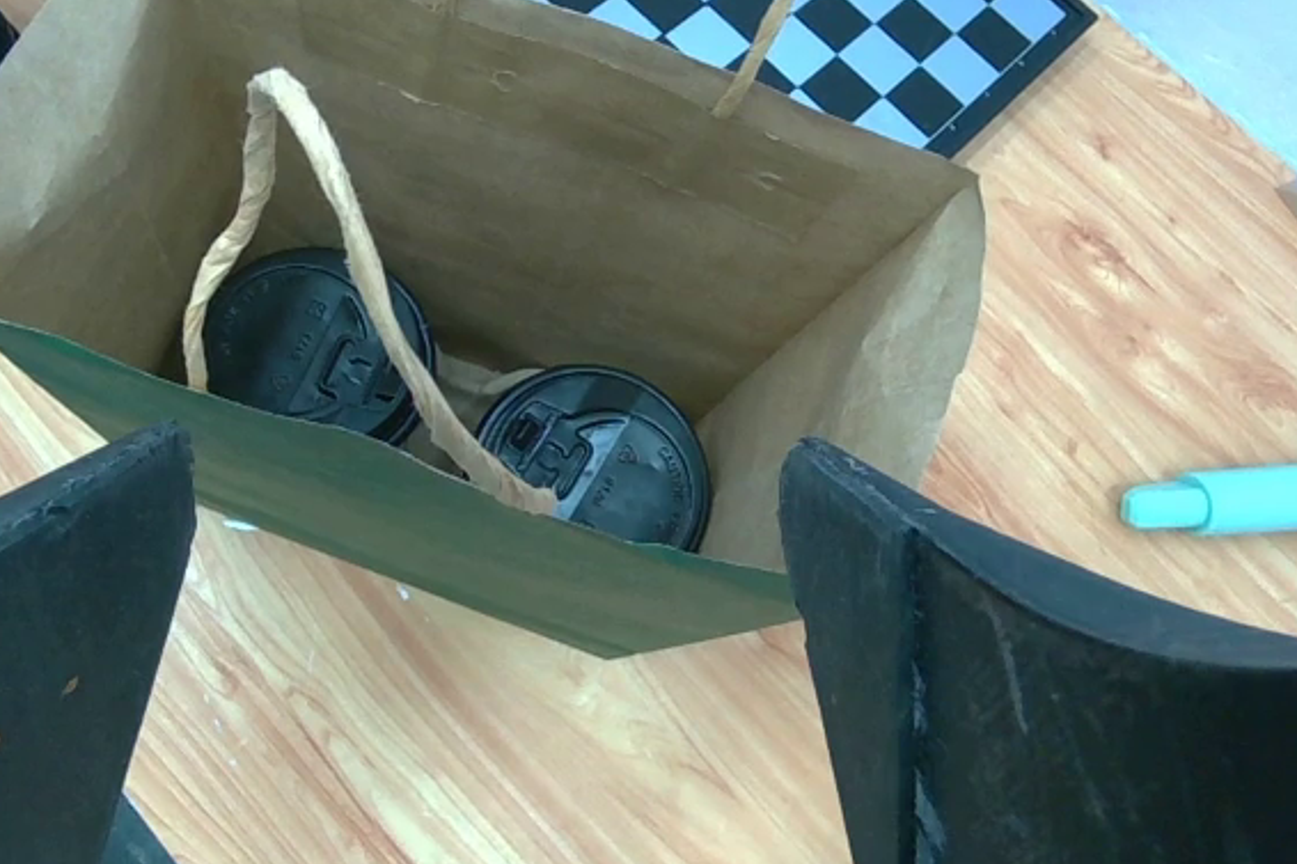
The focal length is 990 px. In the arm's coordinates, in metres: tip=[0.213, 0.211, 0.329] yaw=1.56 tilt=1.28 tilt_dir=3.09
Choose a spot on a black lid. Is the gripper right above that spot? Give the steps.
Black lid: at (585, 427)
Going straight down, the gripper lands at: (417, 645)
Gap right in the picture ≈ 0.054 m
Gap up in the picture ≈ 0.065 m
Picture right, in the arm's axes = (cos(yaw), sin(yaw)) = (cos(1.56), sin(1.56)) = (0.011, 1.000)
Picture up, in the arm's axes = (-sin(yaw), cos(yaw)) = (-1.000, 0.011)
Move = gap right · picture right + gap up · picture up = 0.054 · (0.011, 1.000) + 0.065 · (-1.000, 0.011) = (-0.064, 0.055) m
Target = tip + move = (0.213, 0.211) + (-0.064, 0.055) = (0.149, 0.266) m
Distance to move = √((-0.064)² + 0.055²) = 0.084 m
Lined up (within 0.02 m)? 0.084 ≥ 0.02, so no
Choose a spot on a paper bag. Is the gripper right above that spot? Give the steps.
Paper bag: at (732, 255)
Going straight down, the gripper lands at: (417, 645)
Gap right in the picture ≈ 0.087 m
Gap up in the picture ≈ 0.098 m
Picture right, in the arm's axes = (cos(yaw), sin(yaw)) = (cos(1.56), sin(1.56)) = (0.011, 1.000)
Picture up, in the arm's axes = (-sin(yaw), cos(yaw)) = (-1.000, 0.011)
Move = gap right · picture right + gap up · picture up = 0.087 · (0.011, 1.000) + 0.098 · (-1.000, 0.011) = (-0.097, 0.088) m
Target = tip + move = (0.213, 0.211) + (-0.097, 0.088) = (0.116, 0.299) m
Distance to move = √((-0.097)² + 0.088²) = 0.131 m
Lined up (within 0.02 m)? 0.131 ≥ 0.02, so no
